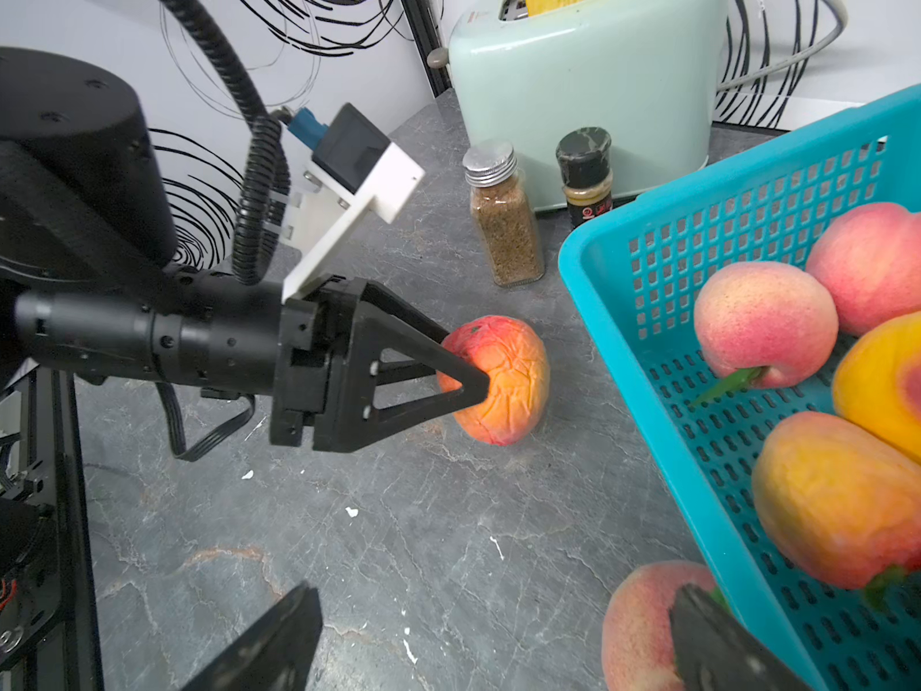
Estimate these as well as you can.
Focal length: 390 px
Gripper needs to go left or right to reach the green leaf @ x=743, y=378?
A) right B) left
A) right
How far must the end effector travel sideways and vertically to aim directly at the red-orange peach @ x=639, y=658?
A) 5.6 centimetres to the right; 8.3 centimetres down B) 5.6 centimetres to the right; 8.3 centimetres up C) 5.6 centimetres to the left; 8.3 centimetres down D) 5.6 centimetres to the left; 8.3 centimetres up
A) 5.6 centimetres to the right; 8.3 centimetres down
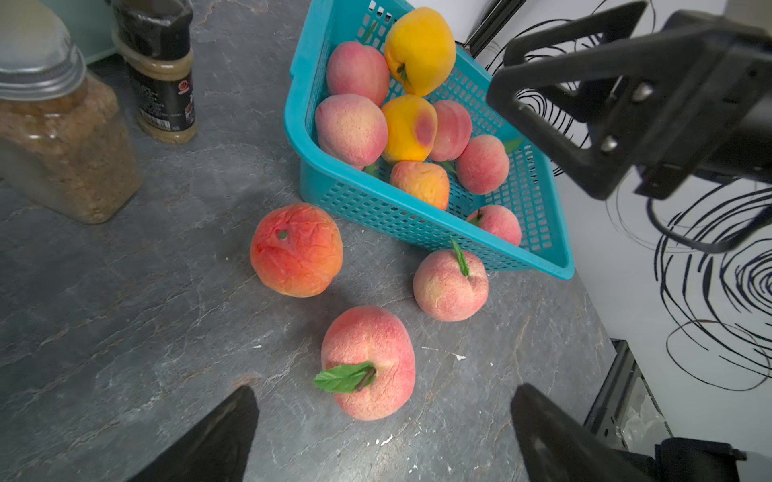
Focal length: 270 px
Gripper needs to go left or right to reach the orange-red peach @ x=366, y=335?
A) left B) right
A) left
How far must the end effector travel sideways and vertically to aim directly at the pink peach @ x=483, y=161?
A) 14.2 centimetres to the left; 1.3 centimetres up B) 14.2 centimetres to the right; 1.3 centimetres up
B) 14.2 centimetres to the right; 1.3 centimetres up
